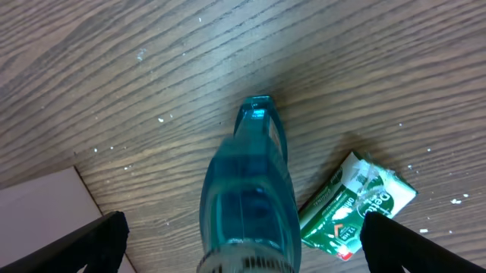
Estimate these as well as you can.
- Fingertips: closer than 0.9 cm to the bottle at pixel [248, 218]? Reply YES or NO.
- NO
